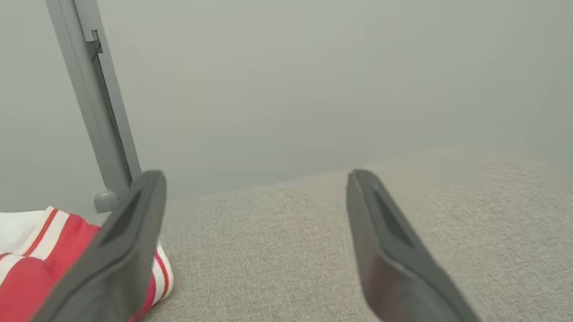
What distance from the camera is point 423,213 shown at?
36.0 centimetres

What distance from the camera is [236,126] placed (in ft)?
2.39

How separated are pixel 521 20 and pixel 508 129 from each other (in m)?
0.18

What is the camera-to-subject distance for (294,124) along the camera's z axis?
2.442ft

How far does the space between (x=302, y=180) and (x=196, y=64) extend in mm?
320

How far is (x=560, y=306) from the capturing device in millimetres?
263

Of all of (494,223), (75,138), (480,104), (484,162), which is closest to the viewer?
(494,223)

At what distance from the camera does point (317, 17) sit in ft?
2.23

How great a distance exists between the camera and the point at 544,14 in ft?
2.42

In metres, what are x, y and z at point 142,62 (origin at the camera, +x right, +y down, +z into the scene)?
(-0.218, -0.150, 0.661)

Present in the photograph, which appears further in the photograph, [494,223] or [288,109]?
[288,109]

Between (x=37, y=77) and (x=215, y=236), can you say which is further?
(x=37, y=77)

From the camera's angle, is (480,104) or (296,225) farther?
(480,104)

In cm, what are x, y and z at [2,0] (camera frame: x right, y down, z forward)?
(-40.1, -22.7, 59.2)

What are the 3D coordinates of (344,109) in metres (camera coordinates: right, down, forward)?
(0.093, -0.085, 0.749)

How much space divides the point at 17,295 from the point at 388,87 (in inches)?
25.19

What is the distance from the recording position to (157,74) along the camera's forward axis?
2.208ft

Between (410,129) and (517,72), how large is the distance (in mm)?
197

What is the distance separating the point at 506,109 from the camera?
2.620 ft

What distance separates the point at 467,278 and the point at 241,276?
14.2cm

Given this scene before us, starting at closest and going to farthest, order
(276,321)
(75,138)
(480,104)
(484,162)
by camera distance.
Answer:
(276,321)
(484,162)
(75,138)
(480,104)

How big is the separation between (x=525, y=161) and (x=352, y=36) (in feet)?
1.15

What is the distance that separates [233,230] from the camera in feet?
1.21
